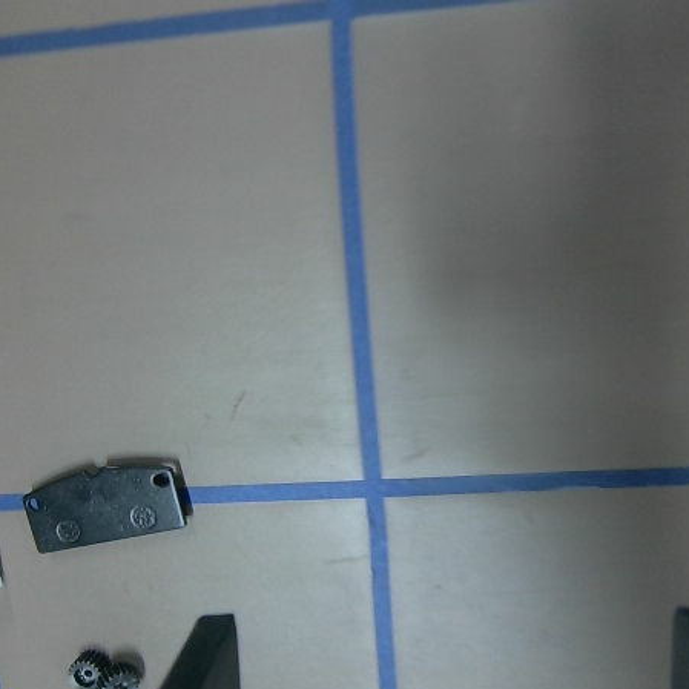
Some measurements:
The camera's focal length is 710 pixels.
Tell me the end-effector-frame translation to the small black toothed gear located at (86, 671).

Move 7.7 inches left, 5.8 inches down and 9.5 inches forward.

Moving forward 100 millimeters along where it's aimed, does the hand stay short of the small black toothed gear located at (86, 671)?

yes

